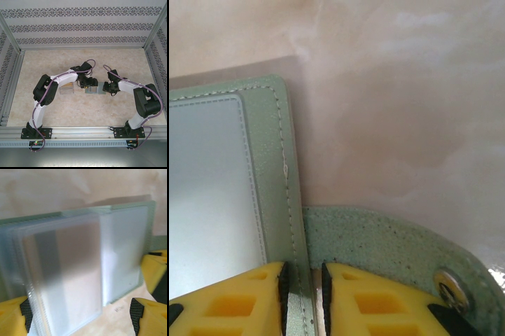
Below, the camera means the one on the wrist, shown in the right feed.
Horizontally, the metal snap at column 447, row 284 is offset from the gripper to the right.
